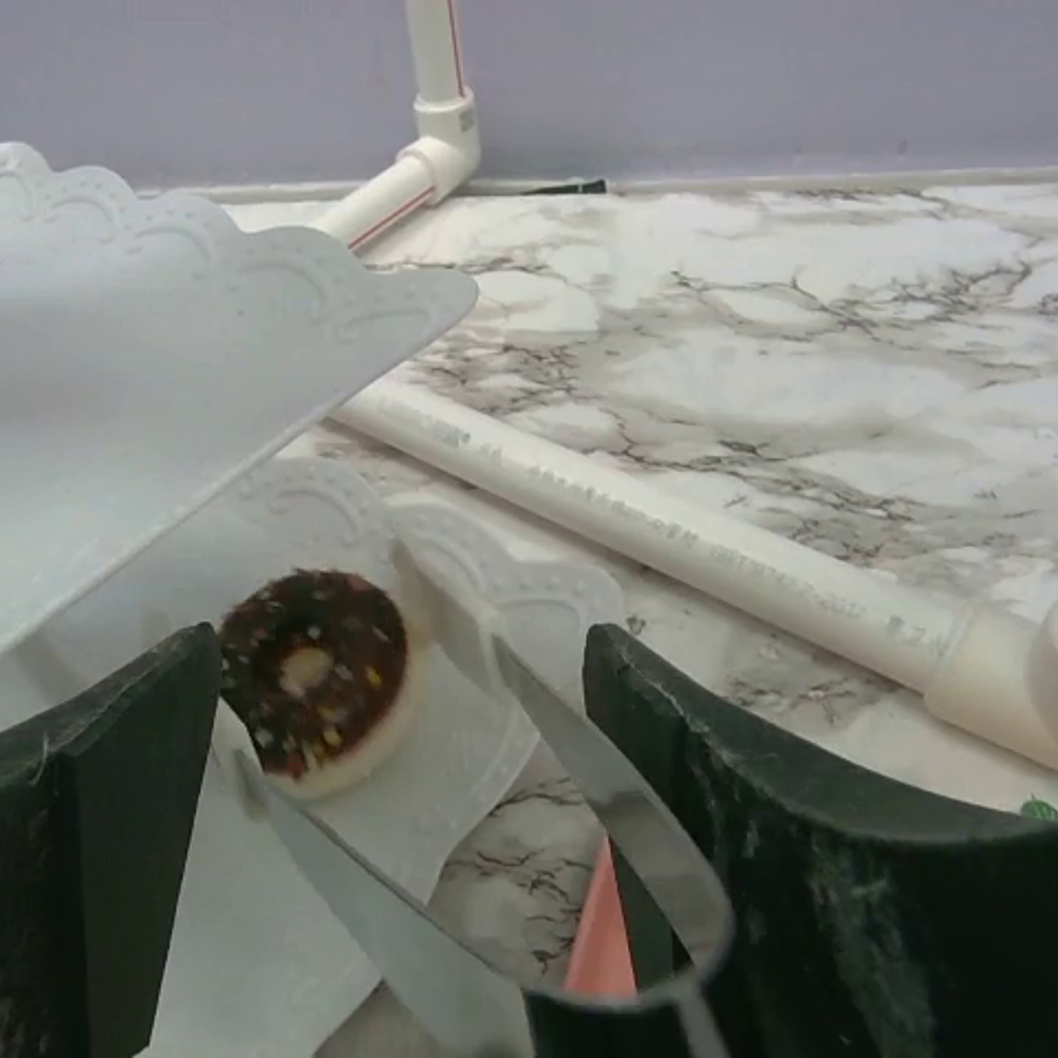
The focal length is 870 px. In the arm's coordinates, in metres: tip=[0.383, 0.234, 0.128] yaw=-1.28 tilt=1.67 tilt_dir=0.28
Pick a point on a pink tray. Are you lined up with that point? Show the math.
Pink tray: at (602, 968)
Where the gripper would land if lowered straight down: (479, 910)
Error right in the picture ≈ 0.030 m
Error up in the picture ≈ -0.018 m
Picture right, in the arm's axes = (cos(yaw), sin(yaw)) = (cos(-1.28), sin(-1.28)) = (0.287, -0.958)
Picture up, in the arm's axes = (-sin(yaw), cos(yaw)) = (0.958, 0.287)
Move = error right × picture right + error up × picture up = 0.030 × (0.287, -0.958) + (-0.018) × (0.958, 0.287) = (-0.009, -0.034) m
Goal = tip + move = (0.383, 0.234) + (-0.009, -0.034) = (0.374, 0.200) m
Length of the move = √((-0.009)² + (-0.034)²) = 0.035 m
Lined up (within 0.02 m)? 0.035 ≥ 0.02, so no
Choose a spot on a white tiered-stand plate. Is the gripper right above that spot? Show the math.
White tiered-stand plate: at (102, 351)
Where the gripper would land if lowered straight down: (479, 910)
Error right in the picture ≈ -0.065 m
Error up in the picture ≈ 0.075 m
Picture right, in the arm's axes = (cos(yaw), sin(yaw)) = (cos(-1.28), sin(-1.28)) = (0.287, -0.958)
Picture up, in the arm's axes = (-sin(yaw), cos(yaw)) = (0.958, 0.287)
Move = error right × picture right + error up × picture up = -0.065 × (0.287, -0.958) + 0.075 × (0.958, 0.287) = (0.053, 0.084) m
Goal = tip + move = (0.383, 0.234) + (0.053, 0.084) = (0.436, 0.318) m
Length of the move = √(0.053² + 0.084²) = 0.099 m
Lined up (within 0.02 m)? 0.099 ≥ 0.02, so no
